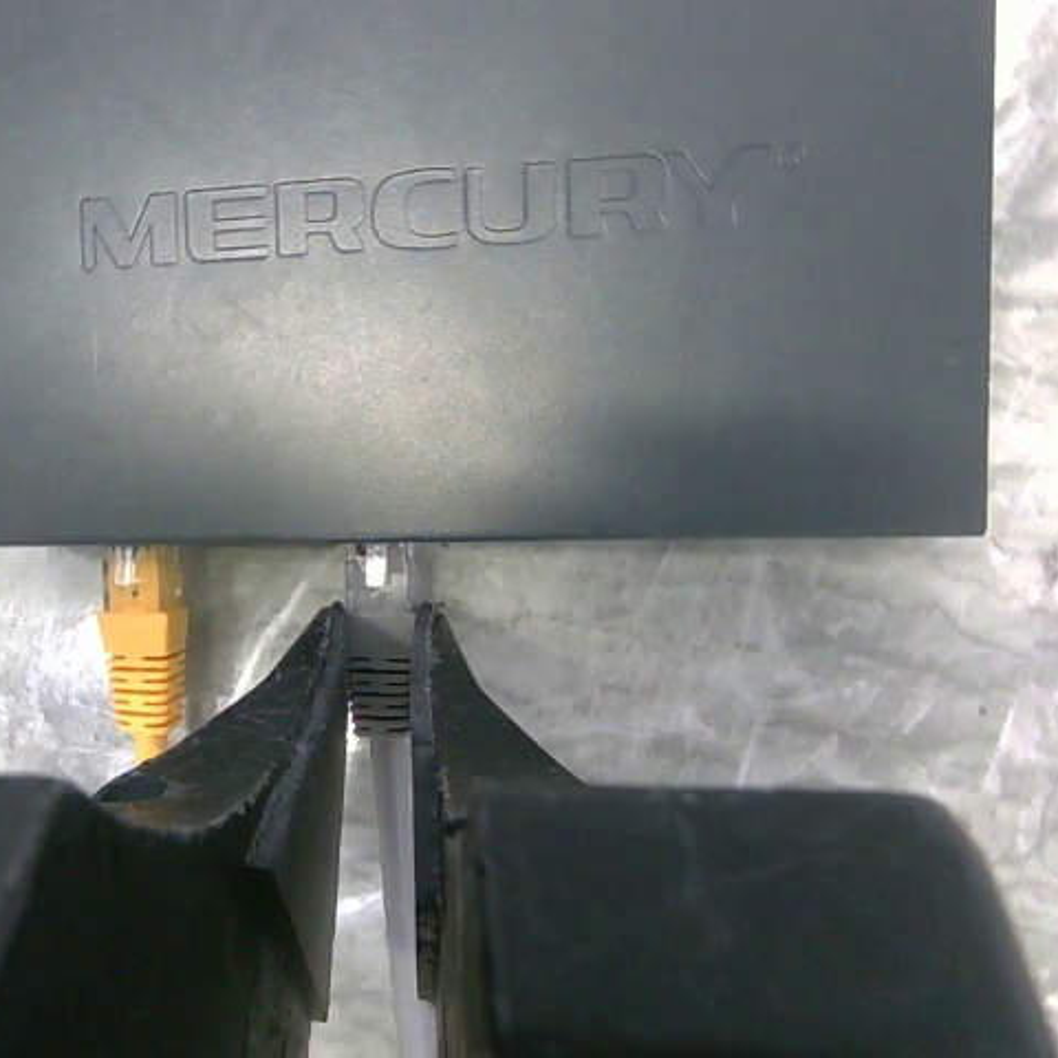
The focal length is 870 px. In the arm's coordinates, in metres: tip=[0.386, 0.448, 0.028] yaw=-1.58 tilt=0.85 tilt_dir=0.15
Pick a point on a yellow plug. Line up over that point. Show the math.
Yellow plug: at (144, 605)
Going straight down, the gripper lands at: (381, 631)
Error right in the image: about -0.040 m
Error up in the image: about 0.005 m
Image right, in the arm's axes = (cos(yaw), sin(yaw)) = (cos(-1.58), sin(-1.58)) = (-0.009, -1.000)
Image up, in the arm's axes = (-sin(yaw), cos(yaw)) = (1.000, -0.009)
Move = error right * image right + error up * image up = -0.040 * (-0.009, -1.000) + 0.005 * (1.000, -0.009) = (0.005, 0.040) m
New position = tip + move = (0.386, 0.448) + (0.005, 0.040) = (0.391, 0.488) m
Length of the move = sqrt(0.005^2 + 0.040^2) = 0.040 m
Already lined up (within 0.02 m)? 0.040 >= 0.02, so no
